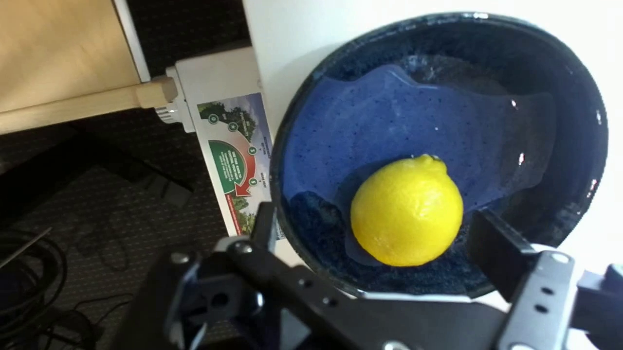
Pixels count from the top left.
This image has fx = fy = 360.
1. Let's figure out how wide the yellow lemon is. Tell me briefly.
A grasp on the yellow lemon requires a jaw opening of about 7.7 cm.
